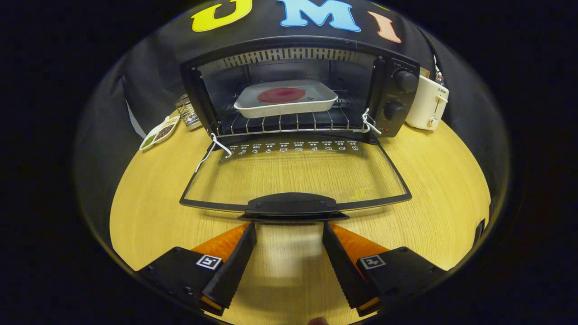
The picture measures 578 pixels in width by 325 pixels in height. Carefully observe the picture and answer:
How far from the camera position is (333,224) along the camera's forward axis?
5.41 inches

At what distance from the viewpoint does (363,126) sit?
0.601 ft

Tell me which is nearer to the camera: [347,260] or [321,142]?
[347,260]

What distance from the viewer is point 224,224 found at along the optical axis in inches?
6.16

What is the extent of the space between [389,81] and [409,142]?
6.31 inches

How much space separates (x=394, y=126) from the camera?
195mm

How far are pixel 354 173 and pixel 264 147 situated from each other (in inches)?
5.38

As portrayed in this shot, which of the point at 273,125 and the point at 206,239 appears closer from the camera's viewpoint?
the point at 206,239

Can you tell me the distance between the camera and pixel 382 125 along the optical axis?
0.198 m

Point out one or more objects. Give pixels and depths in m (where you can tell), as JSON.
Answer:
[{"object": "wire holder", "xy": [188, 112]}, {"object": "door handle", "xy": [291, 205], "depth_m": 0.126}, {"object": "white toaster", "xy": [429, 104]}, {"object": "toaster oven", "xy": [293, 90]}, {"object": "white tray", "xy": [284, 105]}, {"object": "white cord", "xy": [224, 147]}]

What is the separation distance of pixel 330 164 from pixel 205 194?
0.597 ft

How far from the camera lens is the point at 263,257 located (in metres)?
0.132

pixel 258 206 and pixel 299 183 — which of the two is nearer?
pixel 258 206

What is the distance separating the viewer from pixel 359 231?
141 mm

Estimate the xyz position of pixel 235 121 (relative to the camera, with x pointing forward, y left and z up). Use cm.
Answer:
(22.0, 9.6, 9.0)

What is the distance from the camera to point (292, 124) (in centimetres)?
20.1

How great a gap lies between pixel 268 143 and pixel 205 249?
18.6cm

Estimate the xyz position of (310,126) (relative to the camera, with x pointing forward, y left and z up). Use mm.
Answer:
(200, -25, 68)
